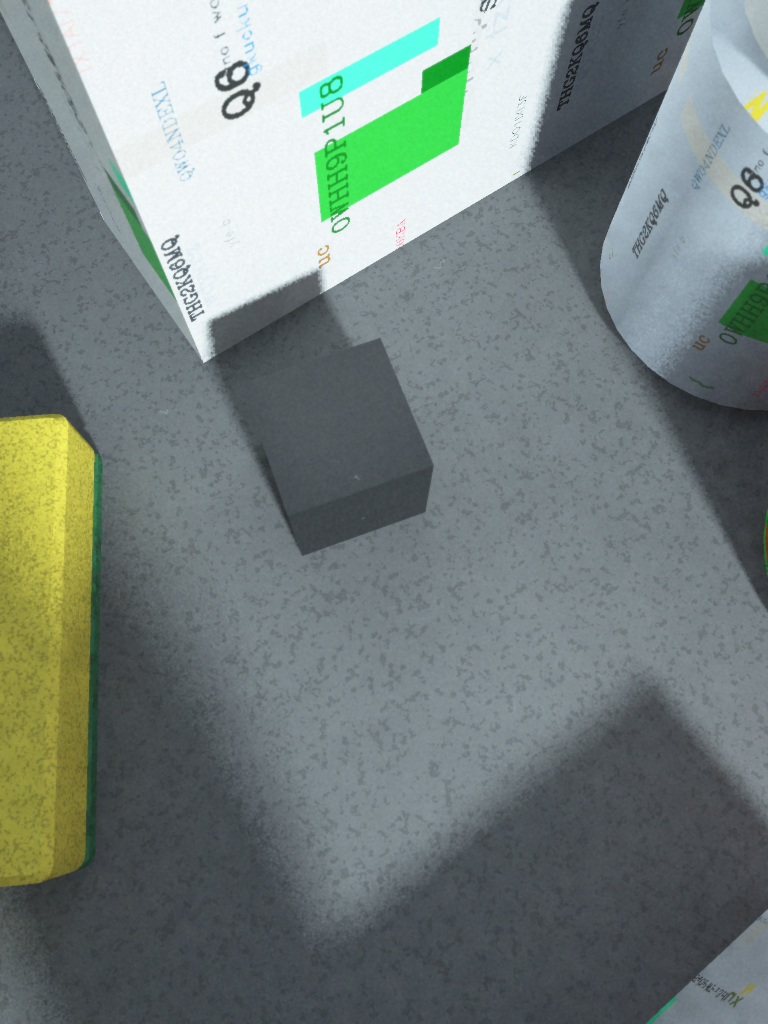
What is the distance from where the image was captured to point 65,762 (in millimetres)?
181

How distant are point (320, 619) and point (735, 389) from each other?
0.419 feet

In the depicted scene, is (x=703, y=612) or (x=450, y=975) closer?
(x=450, y=975)

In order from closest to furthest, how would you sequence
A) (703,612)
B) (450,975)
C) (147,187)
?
(147,187)
(450,975)
(703,612)

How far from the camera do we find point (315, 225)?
8.39 inches

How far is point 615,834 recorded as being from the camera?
19.7 cm

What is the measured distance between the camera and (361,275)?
0.246 metres

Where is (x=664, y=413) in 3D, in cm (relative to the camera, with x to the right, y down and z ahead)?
(8.1, -2.8, 23.2)

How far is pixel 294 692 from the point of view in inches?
8.17

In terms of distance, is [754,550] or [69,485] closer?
[69,485]

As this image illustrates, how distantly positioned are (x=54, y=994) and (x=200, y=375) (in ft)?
0.528

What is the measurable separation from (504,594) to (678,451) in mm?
66

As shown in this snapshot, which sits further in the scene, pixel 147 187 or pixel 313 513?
pixel 313 513

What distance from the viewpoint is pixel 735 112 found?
0.156 meters

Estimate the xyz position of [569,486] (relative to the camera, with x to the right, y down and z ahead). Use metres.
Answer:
(0.052, -0.007, 0.225)

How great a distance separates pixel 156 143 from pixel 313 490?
0.258 feet

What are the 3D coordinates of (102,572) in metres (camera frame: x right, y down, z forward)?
(-0.076, 0.016, 0.217)

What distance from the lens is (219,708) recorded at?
206 millimetres

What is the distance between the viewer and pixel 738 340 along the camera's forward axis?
199 mm

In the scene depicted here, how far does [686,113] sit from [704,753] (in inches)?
5.94

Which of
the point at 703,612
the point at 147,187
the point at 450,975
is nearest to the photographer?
the point at 147,187

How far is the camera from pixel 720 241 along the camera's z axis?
0.585 feet
